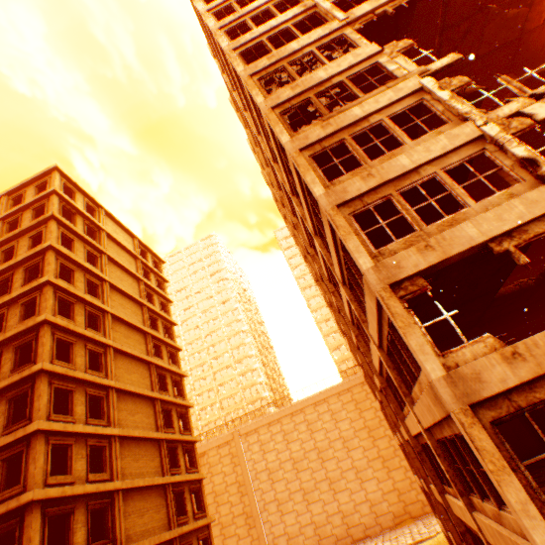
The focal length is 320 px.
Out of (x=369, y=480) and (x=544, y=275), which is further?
(x=369, y=480)

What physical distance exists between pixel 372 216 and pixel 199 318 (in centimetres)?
6761

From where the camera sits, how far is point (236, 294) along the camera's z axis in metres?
75.3

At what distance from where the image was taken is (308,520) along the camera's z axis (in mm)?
42019

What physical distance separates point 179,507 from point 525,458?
956 inches

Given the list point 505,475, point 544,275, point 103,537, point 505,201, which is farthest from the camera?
point 103,537

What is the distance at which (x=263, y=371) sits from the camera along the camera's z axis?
218ft

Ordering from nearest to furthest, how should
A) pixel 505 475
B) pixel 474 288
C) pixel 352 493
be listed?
pixel 505 475
pixel 474 288
pixel 352 493

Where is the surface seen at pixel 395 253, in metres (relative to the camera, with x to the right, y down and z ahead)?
(3.23, -0.49, 8.33)

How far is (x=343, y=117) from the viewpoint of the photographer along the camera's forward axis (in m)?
11.3

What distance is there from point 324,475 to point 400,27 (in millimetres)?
49499

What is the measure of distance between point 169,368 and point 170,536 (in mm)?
12468

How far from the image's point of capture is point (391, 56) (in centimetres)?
1237

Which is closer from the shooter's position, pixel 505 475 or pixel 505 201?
pixel 505 475

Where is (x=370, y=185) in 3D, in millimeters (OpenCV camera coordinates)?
(2894, -2552, 9497)

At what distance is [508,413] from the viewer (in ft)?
19.7

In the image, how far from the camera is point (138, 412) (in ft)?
73.1

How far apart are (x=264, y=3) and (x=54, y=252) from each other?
20.1 m

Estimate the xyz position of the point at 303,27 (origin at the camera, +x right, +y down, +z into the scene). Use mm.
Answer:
(1609, -12626, 16769)

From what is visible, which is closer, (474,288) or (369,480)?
(474,288)

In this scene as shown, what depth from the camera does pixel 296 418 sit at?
48.8m

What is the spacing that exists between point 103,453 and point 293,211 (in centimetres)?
1899

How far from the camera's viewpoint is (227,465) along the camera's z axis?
4834cm
